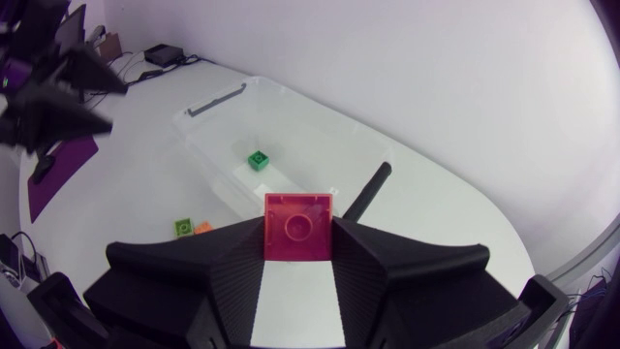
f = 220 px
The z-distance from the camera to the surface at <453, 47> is 35.3 centimetres.
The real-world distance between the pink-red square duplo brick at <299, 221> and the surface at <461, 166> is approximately 61.6 centimetres.
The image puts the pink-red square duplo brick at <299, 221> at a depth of 10.0 centimetres.
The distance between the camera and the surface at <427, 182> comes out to 49.0 centimetres.
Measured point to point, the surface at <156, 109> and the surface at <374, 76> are 64.6 centimetres apart.
